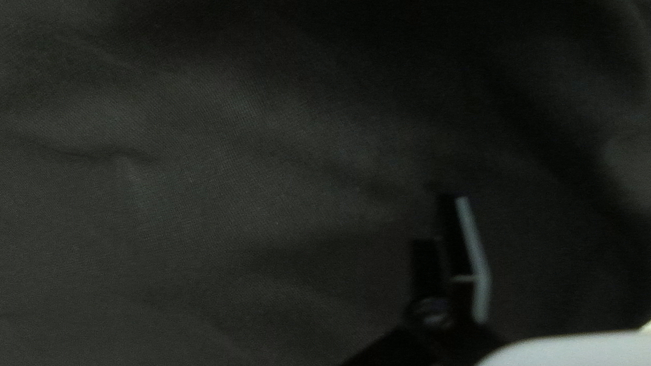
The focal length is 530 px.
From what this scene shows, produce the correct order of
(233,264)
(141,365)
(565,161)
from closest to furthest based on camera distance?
(565,161) < (233,264) < (141,365)

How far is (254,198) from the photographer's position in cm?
18.3

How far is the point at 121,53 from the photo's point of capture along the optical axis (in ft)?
0.582

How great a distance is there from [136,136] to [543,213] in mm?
135

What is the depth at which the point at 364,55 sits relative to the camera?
0.150 meters

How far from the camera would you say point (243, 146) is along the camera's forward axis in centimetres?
17.7

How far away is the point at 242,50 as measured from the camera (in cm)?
16.3

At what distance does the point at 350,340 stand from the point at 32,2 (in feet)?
0.493

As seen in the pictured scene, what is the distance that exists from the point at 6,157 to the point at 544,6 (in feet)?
0.664

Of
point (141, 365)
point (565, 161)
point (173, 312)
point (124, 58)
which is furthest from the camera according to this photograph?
point (141, 365)

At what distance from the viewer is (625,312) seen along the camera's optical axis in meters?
0.149

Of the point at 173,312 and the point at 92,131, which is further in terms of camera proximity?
the point at 173,312

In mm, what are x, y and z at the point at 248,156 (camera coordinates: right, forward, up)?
(-25, 178, 8)

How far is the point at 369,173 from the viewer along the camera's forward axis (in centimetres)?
16.4

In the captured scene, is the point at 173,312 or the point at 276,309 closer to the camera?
the point at 276,309

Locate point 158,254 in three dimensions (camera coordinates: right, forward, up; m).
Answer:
(-0.063, 0.212, -0.028)

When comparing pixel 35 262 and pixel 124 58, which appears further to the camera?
pixel 35 262

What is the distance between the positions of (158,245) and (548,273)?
14.2 centimetres

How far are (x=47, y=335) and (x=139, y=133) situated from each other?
15.0 centimetres

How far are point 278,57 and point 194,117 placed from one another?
0.038m

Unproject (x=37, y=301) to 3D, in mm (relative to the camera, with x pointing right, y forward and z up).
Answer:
(-135, 266, -57)

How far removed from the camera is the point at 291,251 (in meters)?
0.189

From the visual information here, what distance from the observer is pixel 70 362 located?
0.286 meters
